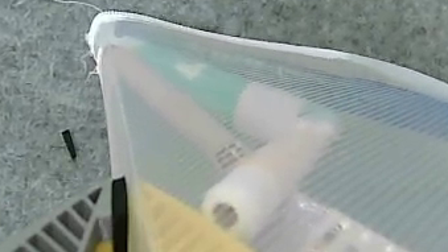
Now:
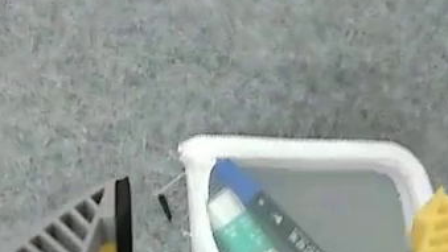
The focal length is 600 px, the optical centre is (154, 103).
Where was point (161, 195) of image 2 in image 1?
[67, 131]
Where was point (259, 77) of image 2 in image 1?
[189, 3]
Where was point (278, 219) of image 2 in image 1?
moved
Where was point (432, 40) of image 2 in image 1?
out of view
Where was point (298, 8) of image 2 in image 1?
out of view
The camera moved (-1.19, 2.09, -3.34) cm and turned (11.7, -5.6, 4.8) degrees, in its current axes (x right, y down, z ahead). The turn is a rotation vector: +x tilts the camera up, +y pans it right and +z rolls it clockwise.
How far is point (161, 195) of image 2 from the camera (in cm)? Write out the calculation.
Match in image 1: (67, 131)
Lens distortion: small
Corrected for the turn = (67, 131) rotated by (-11.7, 5.6, -4.8) degrees = (132, 261)
Disparity in y = 261 - 195 = 66 px
Pixels from centre = 261 - 103 = 158 px
Depth = (focal length * move down - pixels from centre * move ahead) / disparity = (600 * 2.09 - 158 * (-3.34)) / 66 = (1254 - (-527.72)) / 66 = 1781.72 / 66 = 27.0 cm
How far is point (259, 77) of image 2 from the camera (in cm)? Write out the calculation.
Match in image 1: (189, 3)
Lens distortion: small
Corrected for the turn = (189, 3) rotated by (-11.7, 5.6, -4.8) degrees = (244, 121)
Disparity in y = 121 - 77 = 44 px
Pixels from centre = 121 - 103 = 18 px
Depth = (focal length * move down - pixels from centre * move ahead) / disparity = (600 * 2.09 - 18 * (-3.34)) / 44 = (1254 - (-60.12)) / 44 = 1314.12 / 44 = 29.9 cm
